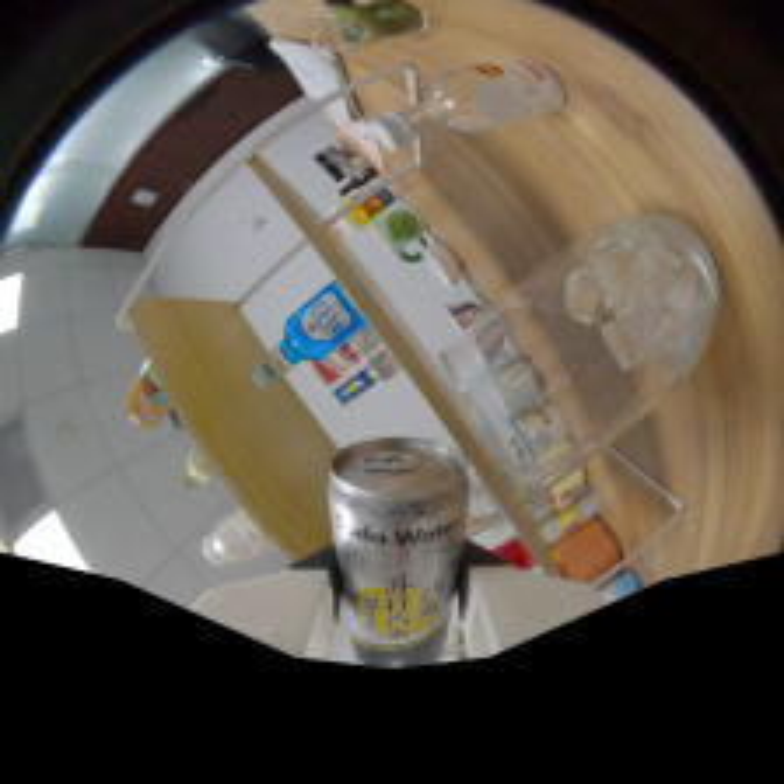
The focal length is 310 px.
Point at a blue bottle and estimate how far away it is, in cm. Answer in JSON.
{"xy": [323, 323], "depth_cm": 18.9}
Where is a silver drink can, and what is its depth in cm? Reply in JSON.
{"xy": [397, 509], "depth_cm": 8.8}
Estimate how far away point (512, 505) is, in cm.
18.8
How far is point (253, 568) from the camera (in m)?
1.628
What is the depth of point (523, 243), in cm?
25.8
